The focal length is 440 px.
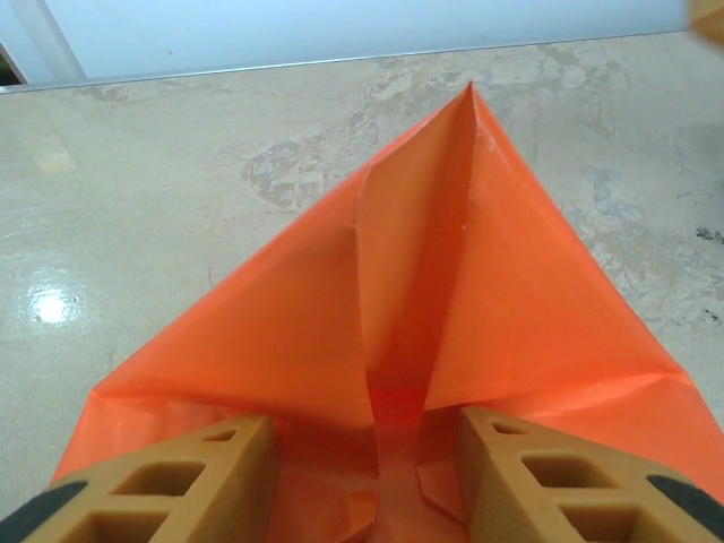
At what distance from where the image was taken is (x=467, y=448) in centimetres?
8.6

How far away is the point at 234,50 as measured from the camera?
0.44m

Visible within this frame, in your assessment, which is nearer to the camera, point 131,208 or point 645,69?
point 131,208

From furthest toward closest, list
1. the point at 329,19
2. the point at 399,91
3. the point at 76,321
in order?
1. the point at 329,19
2. the point at 399,91
3. the point at 76,321

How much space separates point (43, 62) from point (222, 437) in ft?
1.89

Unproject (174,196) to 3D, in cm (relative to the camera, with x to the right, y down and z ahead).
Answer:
(-13.2, -5.2, 31.8)

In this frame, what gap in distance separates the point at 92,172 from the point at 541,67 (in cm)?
39.2

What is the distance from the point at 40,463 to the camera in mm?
221

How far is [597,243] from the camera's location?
0.957 ft

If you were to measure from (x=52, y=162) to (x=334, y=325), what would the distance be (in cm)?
36.0

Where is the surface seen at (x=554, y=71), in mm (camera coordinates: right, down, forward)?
(179, -178, 396)

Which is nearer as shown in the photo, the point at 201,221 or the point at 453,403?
the point at 453,403

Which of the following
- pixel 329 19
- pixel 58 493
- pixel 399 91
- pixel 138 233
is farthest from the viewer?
pixel 329 19

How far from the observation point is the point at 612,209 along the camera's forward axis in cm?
30.7

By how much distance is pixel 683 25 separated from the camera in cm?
44.5

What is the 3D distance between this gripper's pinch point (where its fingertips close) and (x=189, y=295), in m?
0.21

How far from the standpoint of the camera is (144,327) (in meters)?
0.26

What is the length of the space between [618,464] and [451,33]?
0.46 meters

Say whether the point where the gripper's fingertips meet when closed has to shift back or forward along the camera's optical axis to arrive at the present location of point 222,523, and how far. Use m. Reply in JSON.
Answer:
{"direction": "back", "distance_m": 0.030}

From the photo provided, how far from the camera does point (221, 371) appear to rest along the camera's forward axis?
87 millimetres

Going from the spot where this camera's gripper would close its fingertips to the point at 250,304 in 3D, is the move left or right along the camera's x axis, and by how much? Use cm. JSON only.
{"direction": "left", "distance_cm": 2.1}

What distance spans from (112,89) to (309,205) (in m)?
0.23

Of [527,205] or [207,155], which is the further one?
[207,155]

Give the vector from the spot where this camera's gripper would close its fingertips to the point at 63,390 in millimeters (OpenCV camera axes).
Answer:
(-163, 33, 147)

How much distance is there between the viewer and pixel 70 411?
23.5cm

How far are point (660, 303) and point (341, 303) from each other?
0.873 feet

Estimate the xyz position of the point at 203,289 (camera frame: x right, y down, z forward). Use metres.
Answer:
(-0.096, 0.013, 0.275)
